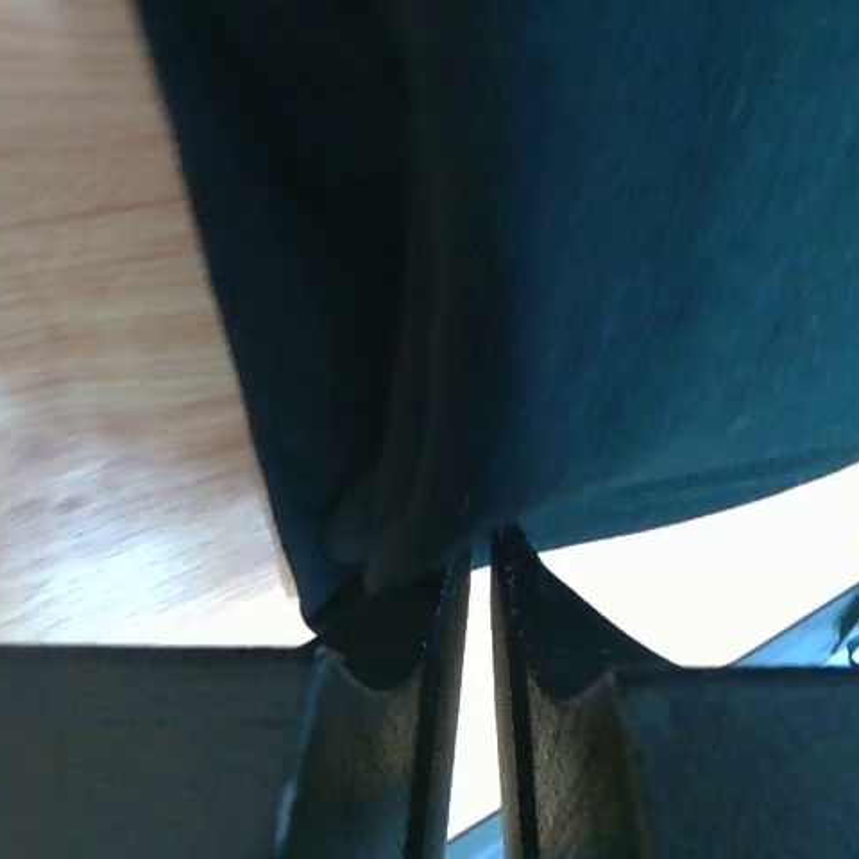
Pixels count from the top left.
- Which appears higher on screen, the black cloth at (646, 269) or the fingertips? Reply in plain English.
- The black cloth at (646, 269) is higher in the image.
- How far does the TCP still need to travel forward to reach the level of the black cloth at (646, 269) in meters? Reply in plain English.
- Around 0.017m to go.
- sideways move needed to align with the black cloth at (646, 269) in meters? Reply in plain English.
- I'd say 0.029m right.
